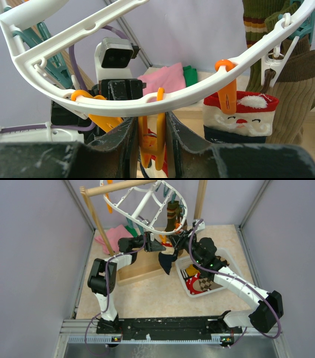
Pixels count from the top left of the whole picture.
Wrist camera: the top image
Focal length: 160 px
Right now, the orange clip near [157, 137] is three centimetres from the gripper tips.
